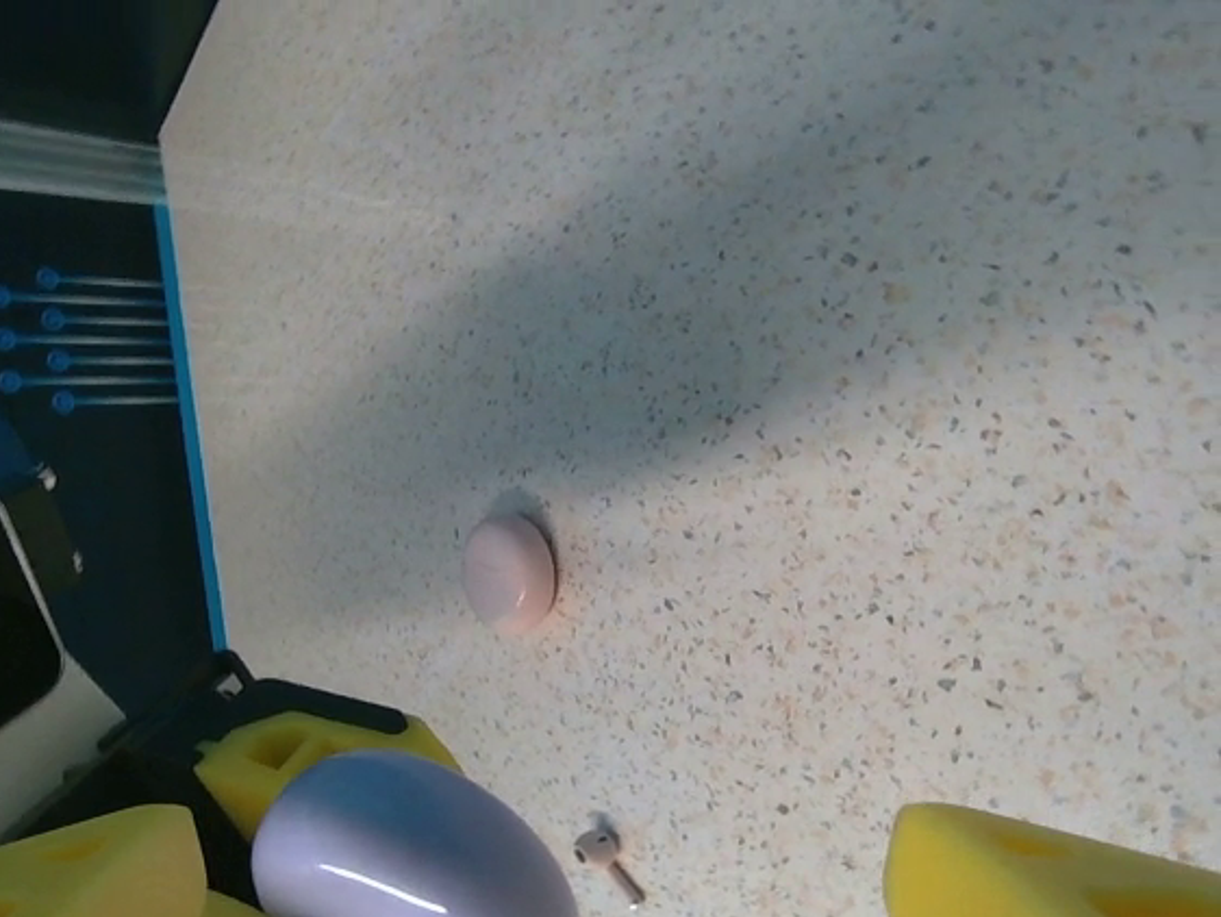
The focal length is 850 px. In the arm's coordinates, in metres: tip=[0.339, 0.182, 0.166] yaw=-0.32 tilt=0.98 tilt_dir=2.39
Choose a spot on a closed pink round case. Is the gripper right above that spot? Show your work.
Closed pink round case: pixel (511, 574)
Spot straight below the gripper: (1110, 638)
Error right in the picture ≈ -0.201 m
Error up in the picture ≈ -0.009 m (measured in the arm's xy plane; from this camera angle, the point appears above the landing spot)
Picture right, in the arm's axes = (cos(yaw), sin(yaw)) = (cos(-0.32), sin(-0.32)) = (0.949, -0.315)
Picture up, in the arm's axes = (-sin(yaw), cos(yaw)) = (0.315, 0.949)
Move = error right * picture right + error up * picture up = -0.201 * (0.949, -0.315) + (-0.009) * (0.315, 0.949) = (-0.194, 0.055) m
Target = tip + move = (0.339, 0.182) + (-0.194, 0.055) = (0.145, 0.237) m
Length of the move = sqrt((-0.194)^2 + 0.055^2) = 0.202 m
Lined up (within 0.02 m)? 0.202 >= 0.02, so no
